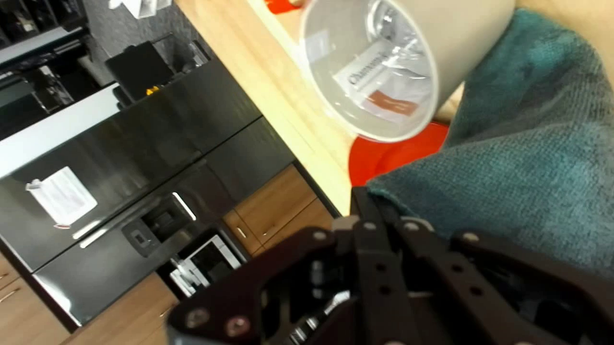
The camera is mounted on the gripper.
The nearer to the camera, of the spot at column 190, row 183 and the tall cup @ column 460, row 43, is the tall cup @ column 460, row 43.
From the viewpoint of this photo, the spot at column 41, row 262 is 2.06 metres away.
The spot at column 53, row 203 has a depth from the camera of 2.08 metres.
